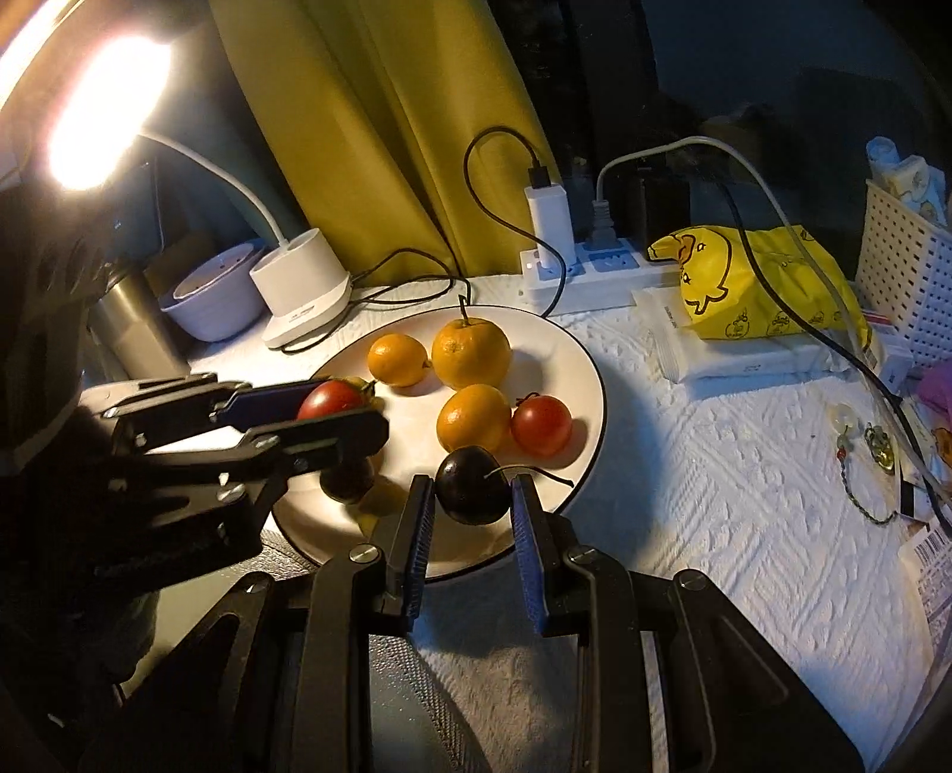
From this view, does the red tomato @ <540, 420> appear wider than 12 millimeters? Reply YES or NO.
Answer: YES
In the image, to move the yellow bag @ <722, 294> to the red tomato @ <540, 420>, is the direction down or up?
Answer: Down
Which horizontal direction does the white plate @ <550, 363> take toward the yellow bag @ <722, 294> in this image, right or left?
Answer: Right
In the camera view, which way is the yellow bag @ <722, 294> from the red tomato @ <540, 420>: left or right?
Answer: Right
